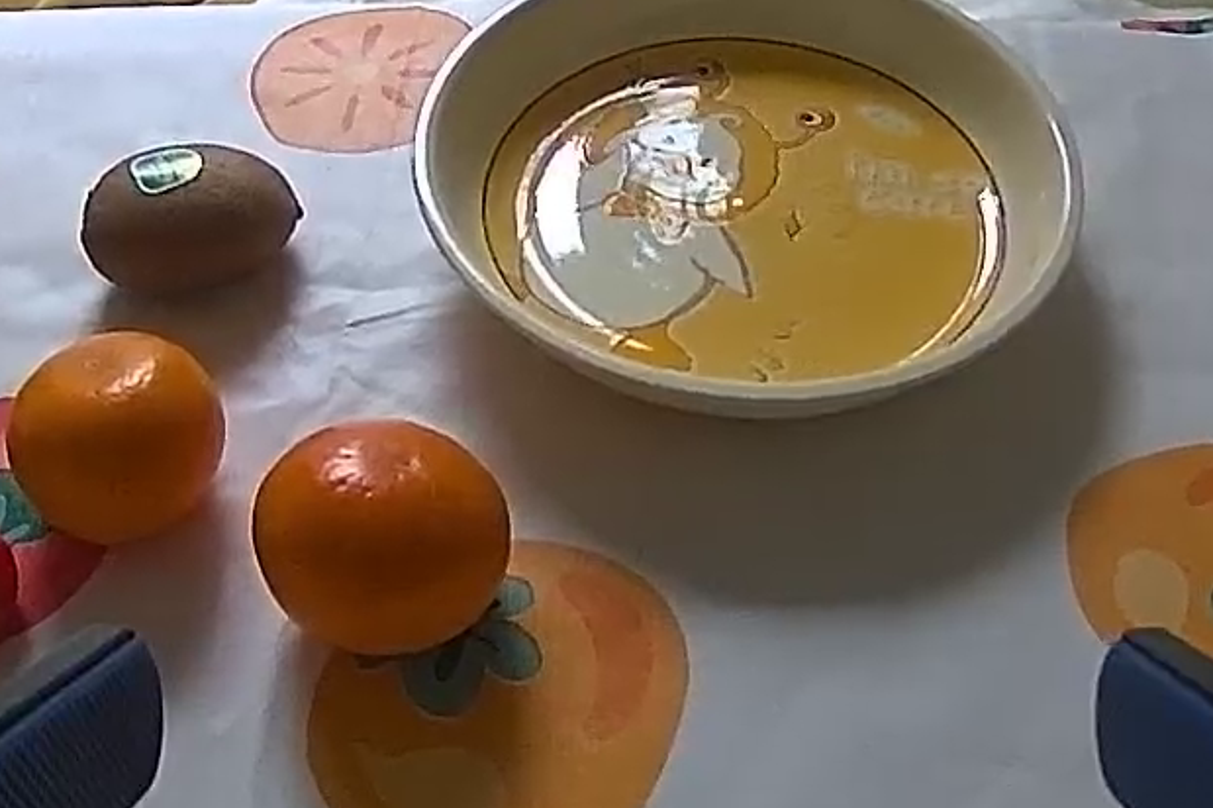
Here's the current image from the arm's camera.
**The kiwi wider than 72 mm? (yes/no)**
No

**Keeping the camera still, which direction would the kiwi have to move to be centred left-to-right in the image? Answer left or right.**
Right

